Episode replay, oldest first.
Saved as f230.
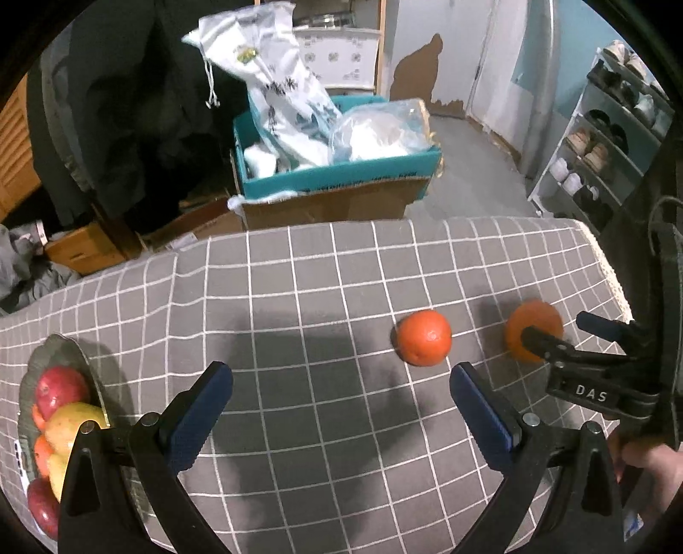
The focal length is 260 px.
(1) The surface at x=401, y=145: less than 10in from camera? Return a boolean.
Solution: false
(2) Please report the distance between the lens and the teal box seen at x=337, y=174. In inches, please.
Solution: 14.8
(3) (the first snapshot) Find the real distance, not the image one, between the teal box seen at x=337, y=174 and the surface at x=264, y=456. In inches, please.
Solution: 14.6
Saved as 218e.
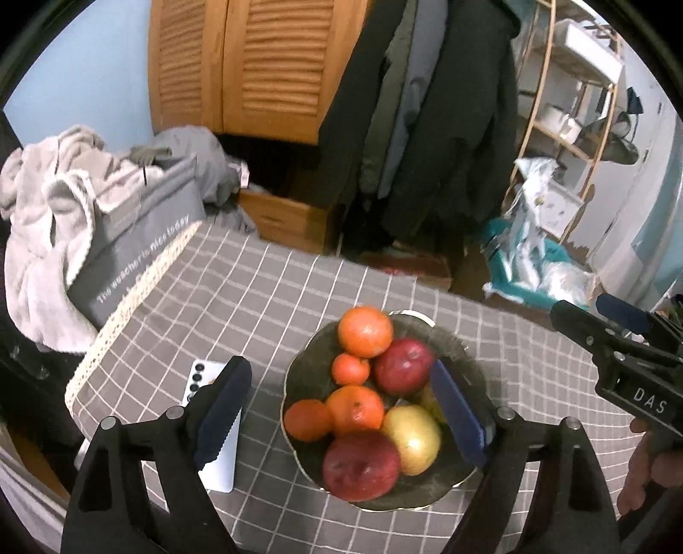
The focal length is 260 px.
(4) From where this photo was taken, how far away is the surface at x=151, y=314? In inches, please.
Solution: 12.1
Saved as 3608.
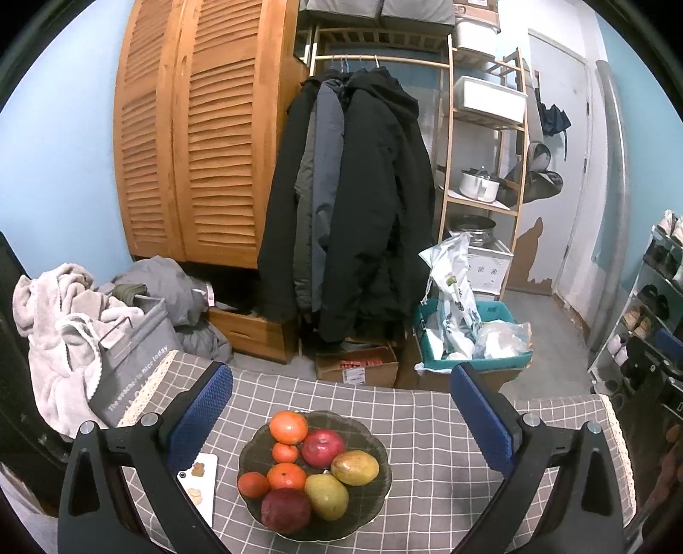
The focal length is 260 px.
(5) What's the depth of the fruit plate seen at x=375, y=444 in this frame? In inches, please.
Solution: 14.8
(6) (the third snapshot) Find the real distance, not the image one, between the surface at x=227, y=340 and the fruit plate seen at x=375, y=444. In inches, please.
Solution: 31.7
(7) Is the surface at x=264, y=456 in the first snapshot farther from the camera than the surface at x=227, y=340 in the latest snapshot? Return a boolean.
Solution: false
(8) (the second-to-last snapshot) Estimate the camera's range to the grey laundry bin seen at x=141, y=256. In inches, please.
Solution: 13.5
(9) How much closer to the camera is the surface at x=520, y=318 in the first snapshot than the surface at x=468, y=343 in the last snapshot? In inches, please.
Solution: 19.1
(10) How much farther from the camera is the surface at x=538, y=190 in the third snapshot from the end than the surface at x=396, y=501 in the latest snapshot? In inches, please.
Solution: 23.4
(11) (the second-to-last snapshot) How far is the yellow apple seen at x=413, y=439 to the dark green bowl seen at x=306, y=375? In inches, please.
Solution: 5.4
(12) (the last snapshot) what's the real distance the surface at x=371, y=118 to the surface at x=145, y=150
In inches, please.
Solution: 31.0
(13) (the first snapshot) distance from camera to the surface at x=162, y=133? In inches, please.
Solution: 14.2
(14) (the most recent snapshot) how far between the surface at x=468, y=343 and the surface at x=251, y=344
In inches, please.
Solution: 31.1
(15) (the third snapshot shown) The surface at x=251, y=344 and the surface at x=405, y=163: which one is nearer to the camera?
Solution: surface at x=405, y=163
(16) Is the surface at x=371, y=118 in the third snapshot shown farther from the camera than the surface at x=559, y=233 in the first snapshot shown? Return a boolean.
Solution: true
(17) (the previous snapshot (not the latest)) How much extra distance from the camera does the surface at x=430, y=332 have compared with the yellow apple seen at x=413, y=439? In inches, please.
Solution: 4.8
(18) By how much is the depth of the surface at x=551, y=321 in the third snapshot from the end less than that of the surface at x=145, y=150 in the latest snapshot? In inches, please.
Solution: 18.6
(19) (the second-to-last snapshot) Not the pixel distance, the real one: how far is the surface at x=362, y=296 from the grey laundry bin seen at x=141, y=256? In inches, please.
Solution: 14.6
